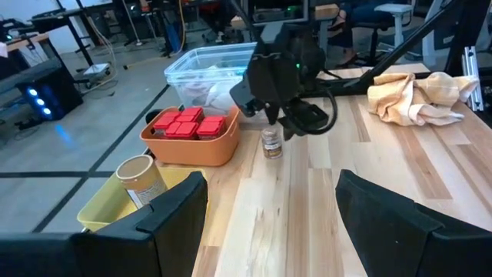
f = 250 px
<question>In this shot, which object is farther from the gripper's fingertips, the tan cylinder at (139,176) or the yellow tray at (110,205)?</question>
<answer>yellow tray</answer>
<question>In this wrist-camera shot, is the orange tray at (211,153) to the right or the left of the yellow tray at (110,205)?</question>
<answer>right</answer>
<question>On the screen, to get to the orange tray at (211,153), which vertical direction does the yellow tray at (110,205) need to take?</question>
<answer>up</answer>
